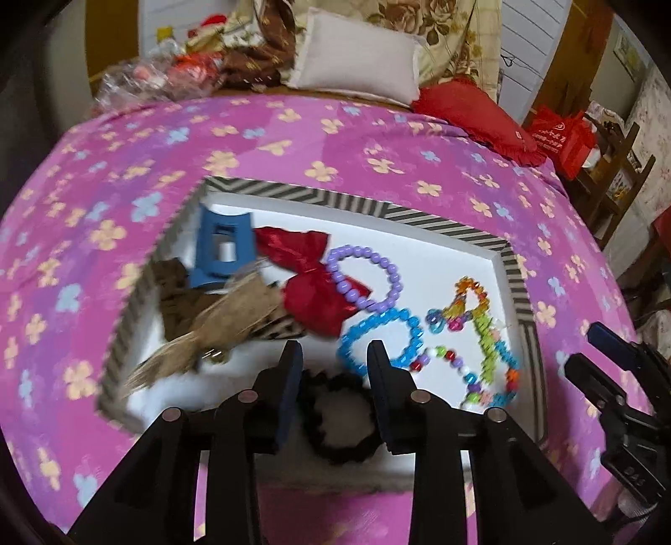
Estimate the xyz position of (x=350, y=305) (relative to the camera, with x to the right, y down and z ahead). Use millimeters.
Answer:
(11, 18, 192)

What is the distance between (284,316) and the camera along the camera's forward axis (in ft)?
0.593

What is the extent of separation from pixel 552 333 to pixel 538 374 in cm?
10.9

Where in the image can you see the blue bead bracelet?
(381, 335)

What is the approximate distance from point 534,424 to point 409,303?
0.162 m

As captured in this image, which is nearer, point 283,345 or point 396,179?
point 283,345

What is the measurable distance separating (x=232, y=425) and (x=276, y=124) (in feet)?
1.428

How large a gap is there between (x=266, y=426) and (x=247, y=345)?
0.362 ft

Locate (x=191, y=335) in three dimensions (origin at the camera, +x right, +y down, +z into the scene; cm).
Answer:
(-8.8, 3.3, 13.8)

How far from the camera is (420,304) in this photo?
21.5 centimetres

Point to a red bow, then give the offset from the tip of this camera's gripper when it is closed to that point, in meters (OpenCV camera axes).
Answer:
[310,285], offset (-0.017, -0.032, 0.041)

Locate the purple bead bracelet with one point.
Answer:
(365, 273)

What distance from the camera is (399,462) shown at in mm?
142

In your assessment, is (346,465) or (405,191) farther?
(405,191)

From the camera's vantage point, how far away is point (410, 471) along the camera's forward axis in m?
0.139

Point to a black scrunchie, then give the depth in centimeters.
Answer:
(339, 419), 15.5 centimeters

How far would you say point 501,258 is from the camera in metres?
0.244

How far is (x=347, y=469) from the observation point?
13.6cm

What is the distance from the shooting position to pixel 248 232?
0.195 metres

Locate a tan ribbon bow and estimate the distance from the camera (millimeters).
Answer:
(226, 323), 141 millimeters

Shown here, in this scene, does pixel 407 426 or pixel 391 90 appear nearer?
pixel 407 426

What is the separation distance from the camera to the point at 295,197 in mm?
230
